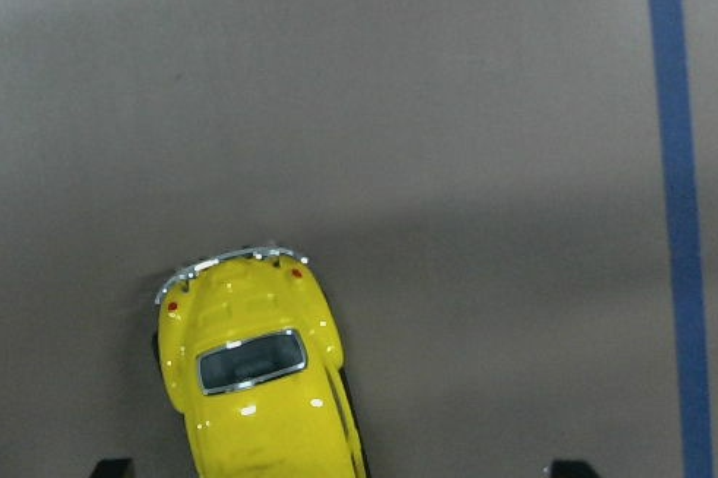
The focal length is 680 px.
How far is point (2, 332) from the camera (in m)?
0.19
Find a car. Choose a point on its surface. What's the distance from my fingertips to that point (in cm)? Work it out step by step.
Where the fingertips would meet: pixel (335, 477), depth ≈ 16.0 cm
Car: pixel (247, 342), depth ≈ 16.2 cm
Ahead = object depth − fingertip depth = 16.2 − 16.0 = 0.2 cm
Right of the fingertips ≈ -2.1 cm
Down from the fingertips ≈ -3.2 cm
Distance = √(ahead² + right² + down²) = √(0.2² + (-2.1)² + (-3.2)²) = 3.8 cm
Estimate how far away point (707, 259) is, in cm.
20.2
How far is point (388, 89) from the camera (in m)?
0.19
